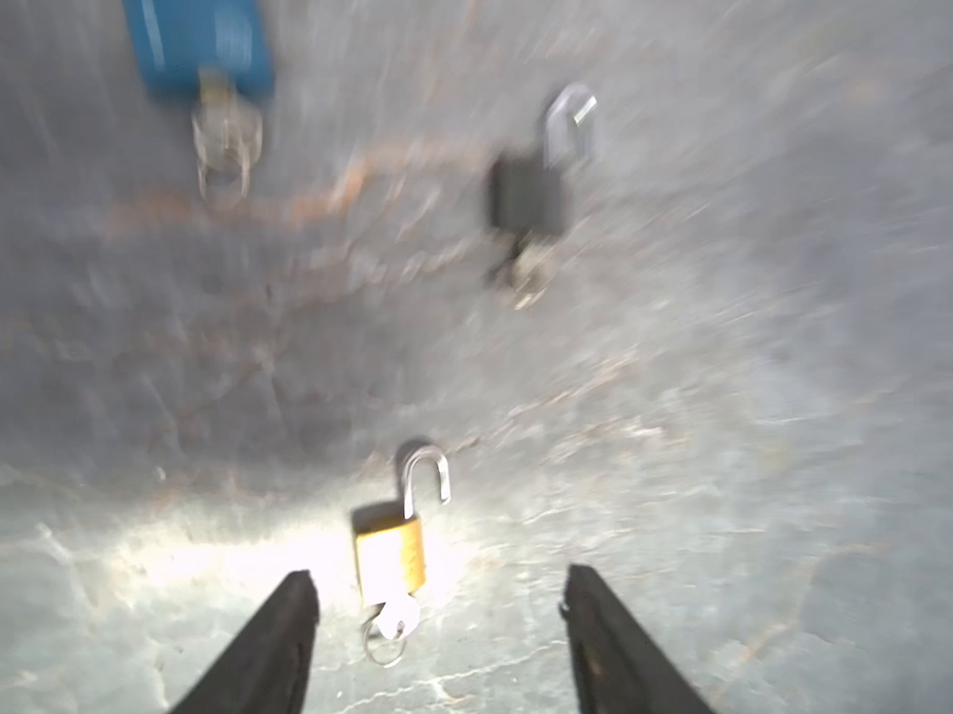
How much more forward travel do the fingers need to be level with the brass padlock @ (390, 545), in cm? 5.1 cm
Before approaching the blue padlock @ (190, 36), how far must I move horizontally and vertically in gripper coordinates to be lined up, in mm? Left by 69 mm, up by 113 mm
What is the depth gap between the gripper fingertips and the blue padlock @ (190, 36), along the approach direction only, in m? 0.087 m
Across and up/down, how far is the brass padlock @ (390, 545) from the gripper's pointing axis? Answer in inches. Left by 0.6 in, down by 1.7 in
